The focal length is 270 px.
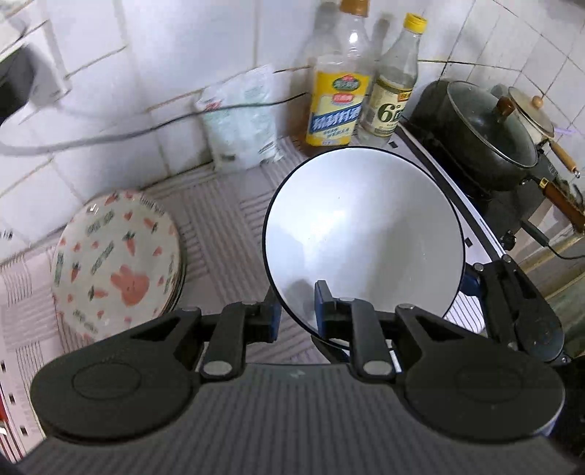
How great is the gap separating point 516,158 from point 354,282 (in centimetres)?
52.2

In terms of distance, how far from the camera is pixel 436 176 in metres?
0.455

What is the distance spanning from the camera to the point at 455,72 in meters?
0.514

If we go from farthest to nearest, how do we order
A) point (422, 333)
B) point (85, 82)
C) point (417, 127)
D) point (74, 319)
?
point (417, 127)
point (74, 319)
point (85, 82)
point (422, 333)

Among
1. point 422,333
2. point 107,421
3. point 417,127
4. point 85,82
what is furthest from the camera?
point 417,127

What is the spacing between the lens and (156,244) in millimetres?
313

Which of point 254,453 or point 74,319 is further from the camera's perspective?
point 74,319

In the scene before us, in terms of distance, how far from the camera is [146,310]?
0.272 meters

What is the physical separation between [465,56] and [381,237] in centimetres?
62.5

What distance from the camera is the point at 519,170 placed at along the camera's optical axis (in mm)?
383

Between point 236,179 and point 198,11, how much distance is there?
25.0cm

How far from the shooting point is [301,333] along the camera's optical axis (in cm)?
30.8

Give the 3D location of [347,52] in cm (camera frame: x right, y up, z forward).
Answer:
(6.4, 22.0, 28.9)

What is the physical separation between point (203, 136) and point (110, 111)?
0.488ft

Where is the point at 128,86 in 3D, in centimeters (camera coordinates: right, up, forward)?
(-19.2, 16.2, 23.9)

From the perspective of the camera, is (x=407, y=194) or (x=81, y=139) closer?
(x=407, y=194)

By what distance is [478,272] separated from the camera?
0.154m

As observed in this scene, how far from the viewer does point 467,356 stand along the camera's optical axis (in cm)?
5.9

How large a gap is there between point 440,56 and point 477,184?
0.956 feet

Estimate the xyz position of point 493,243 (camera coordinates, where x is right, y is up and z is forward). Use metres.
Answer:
(0.354, -0.028, 0.397)

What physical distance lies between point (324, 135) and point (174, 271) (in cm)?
27.9

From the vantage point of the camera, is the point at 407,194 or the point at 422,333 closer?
the point at 422,333

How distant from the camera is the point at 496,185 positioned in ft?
1.458
